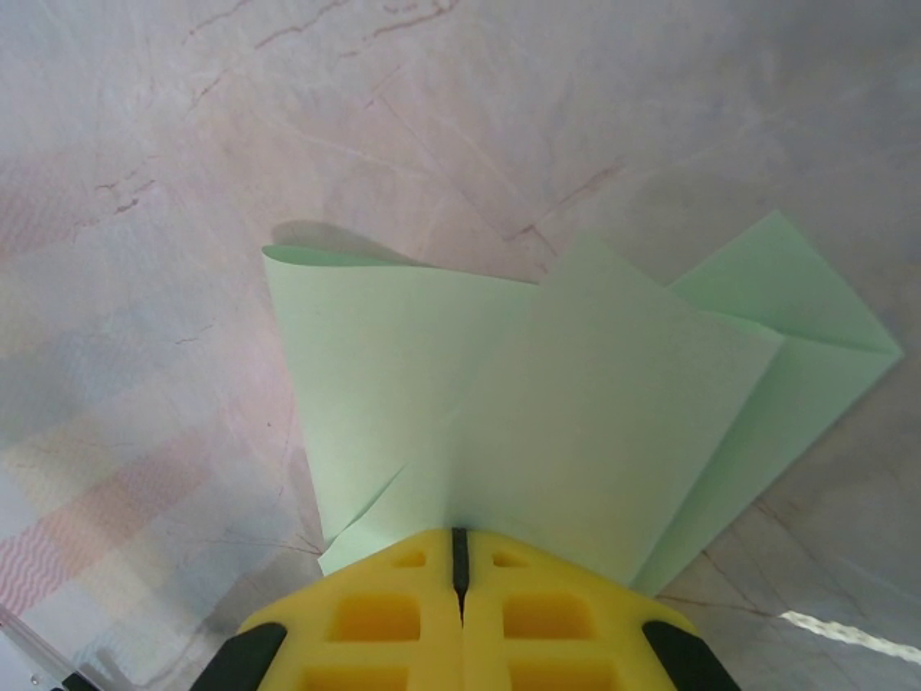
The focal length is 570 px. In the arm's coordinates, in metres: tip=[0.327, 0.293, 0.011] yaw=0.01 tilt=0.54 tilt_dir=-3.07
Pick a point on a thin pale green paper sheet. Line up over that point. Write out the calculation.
Thin pale green paper sheet: pixel (423, 497)
Going straight down, the gripper lands at: (468, 553)
Offset right in the image ~ -0.008 m
Offset up in the image ~ 0.010 m
Image right, in the arm's axes = (cos(yaw), sin(yaw)) = (cos(0.01), sin(0.01)) = (1.000, 0.010)
Image up, in the arm's axes = (-sin(yaw), cos(yaw)) = (-0.010, 1.000)
Move = offset right * image right + offset up * image up = -0.008 * (1.000, 0.010) + 0.010 * (-0.010, 1.000) = (-0.008, 0.010) m
New position = tip + move = (0.327, 0.293) + (-0.008, 0.010) = (0.319, 0.303) m
Length of the move = sqrt((-0.008)**2 + 0.010**2) = 0.013 m
Lined up before the move (within 0.02 m)? 0.013 < 0.02, so yes
